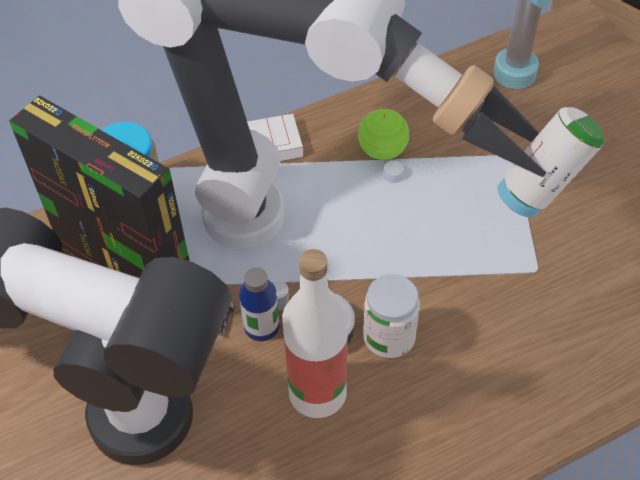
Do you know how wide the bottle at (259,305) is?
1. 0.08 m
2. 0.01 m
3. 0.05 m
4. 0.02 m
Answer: 3
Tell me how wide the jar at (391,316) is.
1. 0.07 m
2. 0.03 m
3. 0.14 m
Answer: 1
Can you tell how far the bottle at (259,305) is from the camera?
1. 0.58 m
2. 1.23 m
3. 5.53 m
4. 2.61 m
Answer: 2
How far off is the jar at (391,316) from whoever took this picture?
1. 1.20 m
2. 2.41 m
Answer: 1
